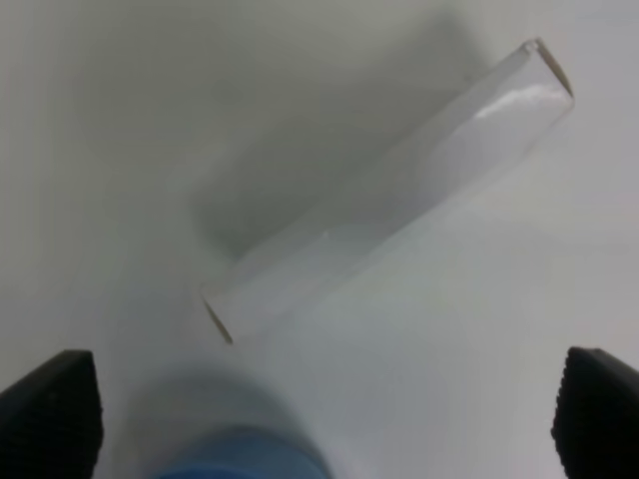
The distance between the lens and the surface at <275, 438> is 29.9 centimetres.
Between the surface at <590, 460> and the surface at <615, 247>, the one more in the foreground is the surface at <590, 460>.
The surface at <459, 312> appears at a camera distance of 29.0 centimetres.
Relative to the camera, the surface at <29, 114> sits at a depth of 31.4 centimetres.
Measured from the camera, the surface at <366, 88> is 29.0 centimetres away.
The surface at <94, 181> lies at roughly 31.1 centimetres from the camera.
